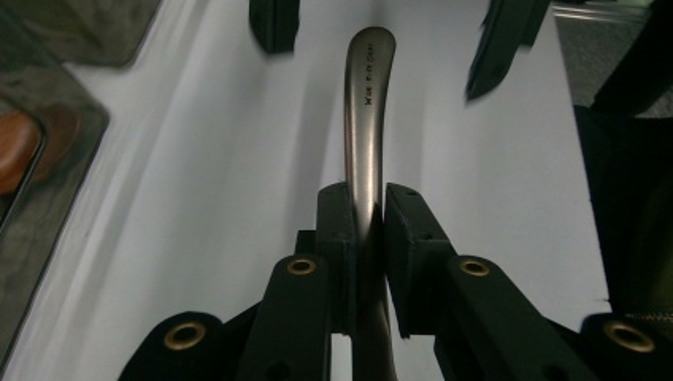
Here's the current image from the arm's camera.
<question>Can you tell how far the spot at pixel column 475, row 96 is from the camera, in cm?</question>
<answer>Estimated at 10.8 centimetres.</answer>
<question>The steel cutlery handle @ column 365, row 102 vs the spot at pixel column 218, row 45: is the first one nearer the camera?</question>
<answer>Yes</answer>
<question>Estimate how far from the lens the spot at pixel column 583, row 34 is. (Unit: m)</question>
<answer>1.000 metres.</answer>
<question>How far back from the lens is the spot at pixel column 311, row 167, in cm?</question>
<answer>I'd say 18.7 centimetres.</answer>
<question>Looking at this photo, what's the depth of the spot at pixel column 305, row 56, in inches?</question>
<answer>Roughly 8.5 inches.</answer>
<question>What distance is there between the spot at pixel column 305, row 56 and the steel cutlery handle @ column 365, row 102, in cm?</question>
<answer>Straight line: 12.8 centimetres.</answer>
